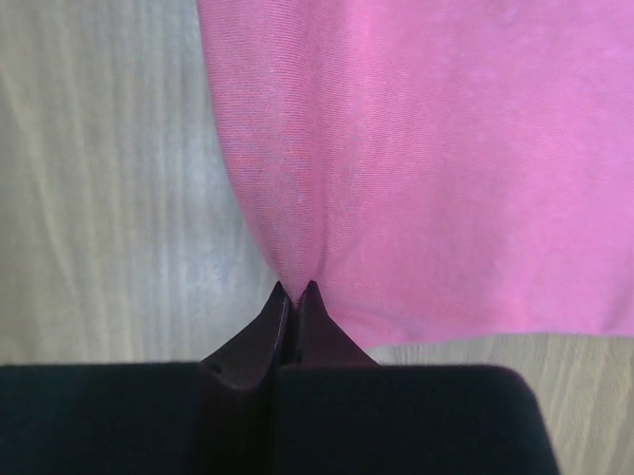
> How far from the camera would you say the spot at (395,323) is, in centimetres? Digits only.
19.1
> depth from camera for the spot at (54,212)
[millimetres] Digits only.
181
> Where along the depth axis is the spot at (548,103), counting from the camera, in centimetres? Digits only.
16.0
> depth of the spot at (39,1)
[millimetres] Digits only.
158
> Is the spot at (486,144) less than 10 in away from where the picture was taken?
Yes
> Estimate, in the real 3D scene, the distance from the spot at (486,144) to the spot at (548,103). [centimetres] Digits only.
2.7
